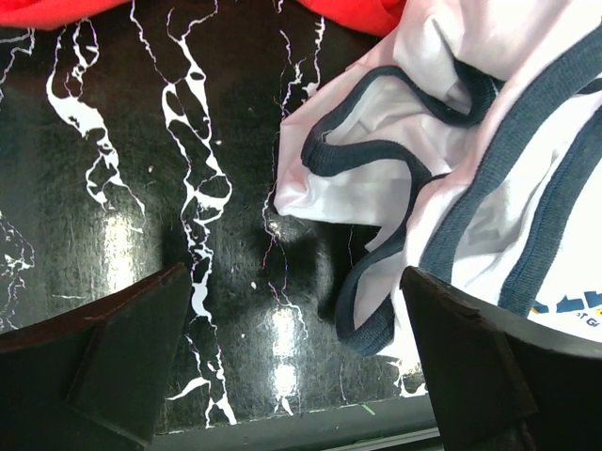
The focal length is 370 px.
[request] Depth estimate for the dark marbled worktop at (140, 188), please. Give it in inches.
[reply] 7.7 in
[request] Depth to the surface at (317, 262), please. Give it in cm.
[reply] 22.1 cm
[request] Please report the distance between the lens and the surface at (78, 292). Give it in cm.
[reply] 18.9 cm
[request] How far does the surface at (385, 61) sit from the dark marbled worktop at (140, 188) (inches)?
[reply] 5.9 in
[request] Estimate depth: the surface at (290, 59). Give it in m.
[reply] 0.213 m
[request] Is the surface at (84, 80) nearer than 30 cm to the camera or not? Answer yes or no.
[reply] yes
